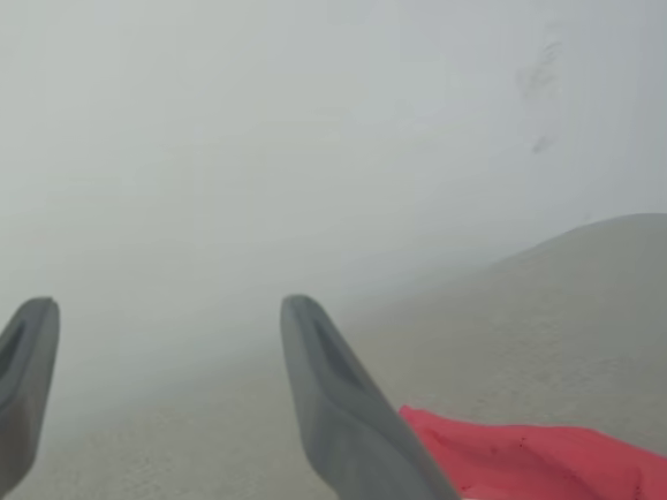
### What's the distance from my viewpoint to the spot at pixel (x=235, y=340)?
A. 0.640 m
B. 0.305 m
A

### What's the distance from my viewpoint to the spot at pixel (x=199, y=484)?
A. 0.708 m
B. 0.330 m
B

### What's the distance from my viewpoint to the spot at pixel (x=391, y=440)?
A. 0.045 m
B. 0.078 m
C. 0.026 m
B

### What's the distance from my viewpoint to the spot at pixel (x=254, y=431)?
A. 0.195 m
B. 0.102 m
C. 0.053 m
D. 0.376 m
D

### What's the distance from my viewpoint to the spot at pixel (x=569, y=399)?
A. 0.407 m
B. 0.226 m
A

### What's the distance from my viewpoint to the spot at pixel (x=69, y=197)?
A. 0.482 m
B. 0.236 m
A

